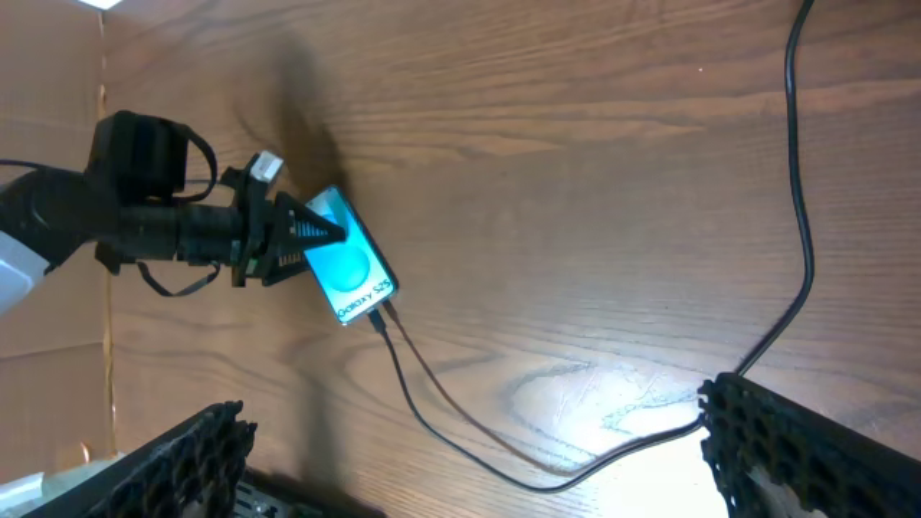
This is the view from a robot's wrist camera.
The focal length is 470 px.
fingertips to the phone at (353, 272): 0.41 metres
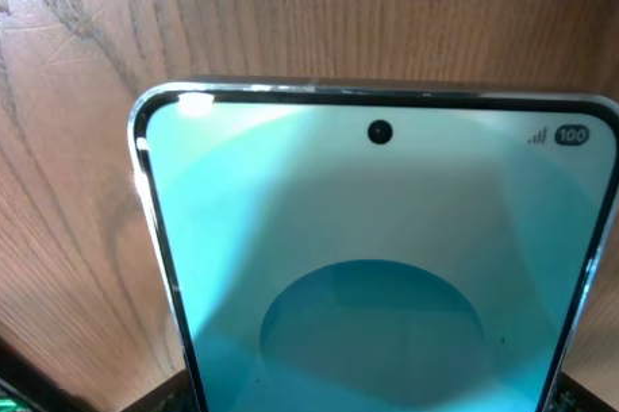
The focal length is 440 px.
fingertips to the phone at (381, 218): 0.05 metres
